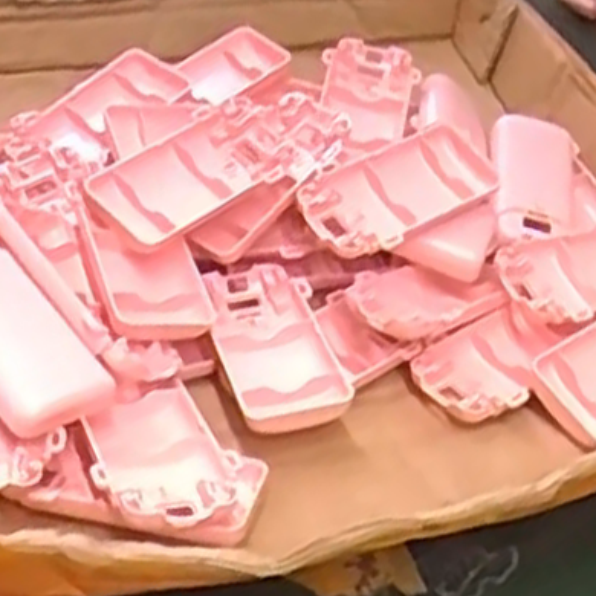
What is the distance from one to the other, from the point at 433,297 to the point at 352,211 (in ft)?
0.174

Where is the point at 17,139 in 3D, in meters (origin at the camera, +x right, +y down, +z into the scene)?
(-0.136, -0.077, 0.541)

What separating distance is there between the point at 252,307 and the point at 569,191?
18.5 cm

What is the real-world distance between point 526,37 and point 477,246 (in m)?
0.173

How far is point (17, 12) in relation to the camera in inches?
22.99

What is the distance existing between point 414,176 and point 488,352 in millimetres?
88

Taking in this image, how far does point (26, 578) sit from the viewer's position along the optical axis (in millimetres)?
348

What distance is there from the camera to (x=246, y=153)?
51.9 centimetres

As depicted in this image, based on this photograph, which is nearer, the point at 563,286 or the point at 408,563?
the point at 408,563

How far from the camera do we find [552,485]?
387 mm

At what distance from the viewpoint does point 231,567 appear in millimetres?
353

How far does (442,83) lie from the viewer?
1.897 feet

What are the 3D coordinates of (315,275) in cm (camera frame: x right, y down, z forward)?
(0.8, -1.0, 50.4)

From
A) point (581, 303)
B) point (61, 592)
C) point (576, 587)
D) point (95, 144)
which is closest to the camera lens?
point (61, 592)

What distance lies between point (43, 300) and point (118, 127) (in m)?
0.134

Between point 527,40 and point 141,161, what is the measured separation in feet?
0.819

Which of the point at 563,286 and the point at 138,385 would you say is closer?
the point at 138,385

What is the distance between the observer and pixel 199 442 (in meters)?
0.413

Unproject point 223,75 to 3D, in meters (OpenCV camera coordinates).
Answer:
(-0.038, -0.116, 0.572)

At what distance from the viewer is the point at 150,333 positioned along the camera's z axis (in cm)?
43.7

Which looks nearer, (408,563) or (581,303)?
(408,563)

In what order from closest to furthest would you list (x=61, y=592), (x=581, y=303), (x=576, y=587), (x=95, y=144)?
(x=61, y=592)
(x=576, y=587)
(x=581, y=303)
(x=95, y=144)

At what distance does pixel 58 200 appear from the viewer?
505mm
